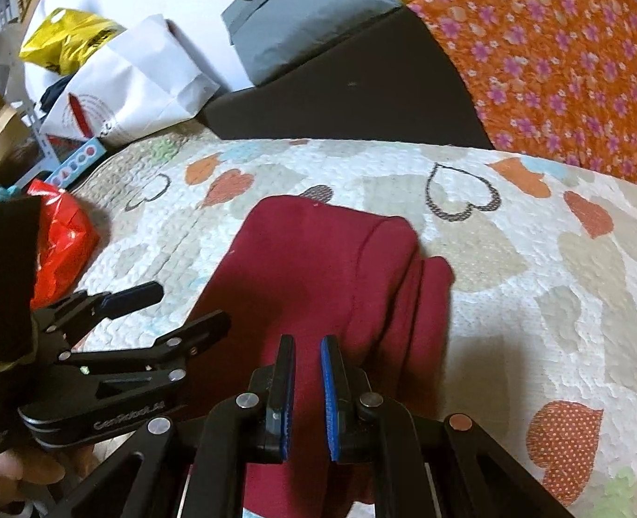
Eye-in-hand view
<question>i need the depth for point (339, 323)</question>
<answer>0.176 m</answer>
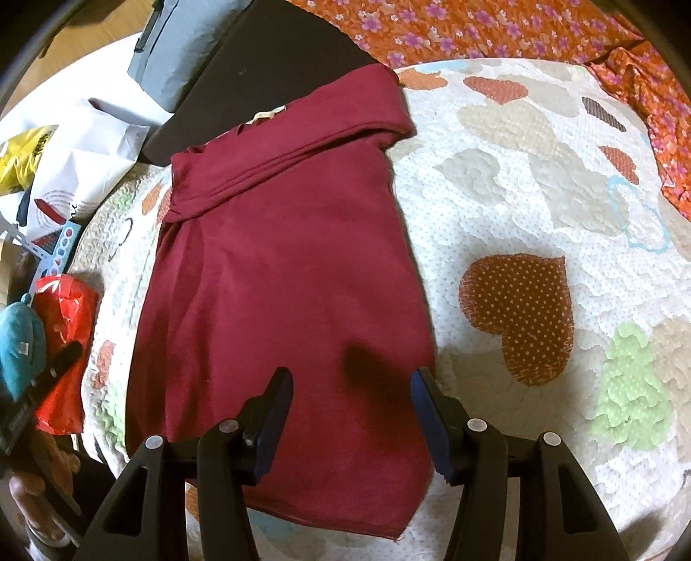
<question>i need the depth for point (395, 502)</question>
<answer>0.113 m</answer>
